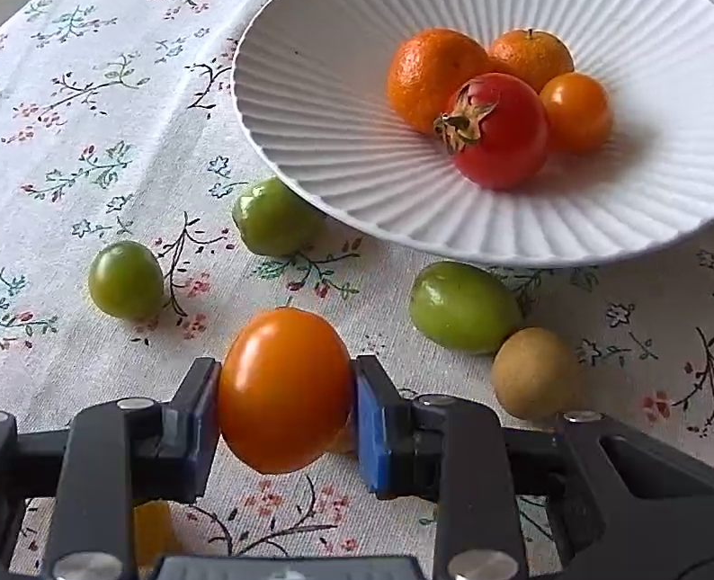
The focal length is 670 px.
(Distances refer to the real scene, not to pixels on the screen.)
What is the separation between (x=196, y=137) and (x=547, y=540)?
0.214 meters

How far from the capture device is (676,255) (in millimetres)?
222

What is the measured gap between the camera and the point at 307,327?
0.138m

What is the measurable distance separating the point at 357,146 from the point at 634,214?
100mm

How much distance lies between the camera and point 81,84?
0.316m

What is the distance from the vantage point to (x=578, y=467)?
0.274ft

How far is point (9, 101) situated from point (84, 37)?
0.201ft

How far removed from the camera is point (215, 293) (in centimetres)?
23.4

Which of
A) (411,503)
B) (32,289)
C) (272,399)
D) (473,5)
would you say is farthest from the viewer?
(473,5)

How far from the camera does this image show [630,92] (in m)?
0.251

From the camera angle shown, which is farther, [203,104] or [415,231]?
[203,104]

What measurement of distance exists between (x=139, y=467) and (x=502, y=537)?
0.058 m

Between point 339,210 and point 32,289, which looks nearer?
point 339,210

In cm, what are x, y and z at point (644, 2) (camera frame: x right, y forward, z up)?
(13.3, 26.1, 12.4)

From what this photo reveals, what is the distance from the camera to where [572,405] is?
195mm

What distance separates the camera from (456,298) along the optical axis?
197 millimetres

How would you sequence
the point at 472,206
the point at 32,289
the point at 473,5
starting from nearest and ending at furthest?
1. the point at 472,206
2. the point at 32,289
3. the point at 473,5

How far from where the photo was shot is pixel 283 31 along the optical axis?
0.862ft

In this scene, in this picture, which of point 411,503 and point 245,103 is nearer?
point 411,503

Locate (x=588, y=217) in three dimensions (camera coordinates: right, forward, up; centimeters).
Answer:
(7.3, 20.1, 2.1)

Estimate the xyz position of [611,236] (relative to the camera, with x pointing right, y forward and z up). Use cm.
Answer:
(7.4, 18.4, 1.4)

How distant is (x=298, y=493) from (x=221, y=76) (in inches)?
7.70

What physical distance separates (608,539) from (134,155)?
26.3cm
